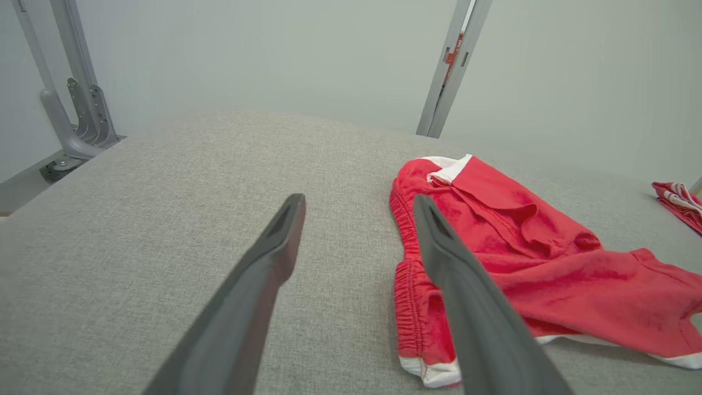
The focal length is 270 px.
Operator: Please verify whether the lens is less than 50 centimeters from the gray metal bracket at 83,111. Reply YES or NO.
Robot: NO
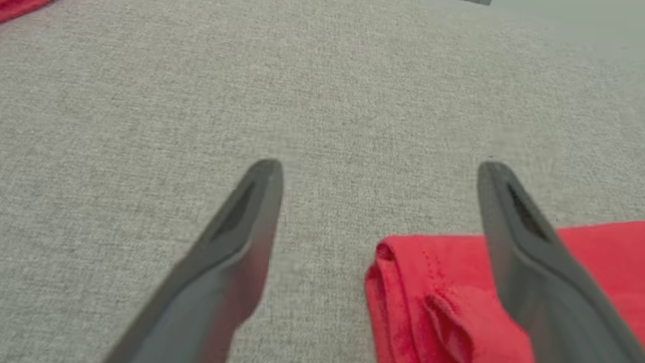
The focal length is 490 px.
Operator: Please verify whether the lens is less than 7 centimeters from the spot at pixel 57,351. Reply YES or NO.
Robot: NO
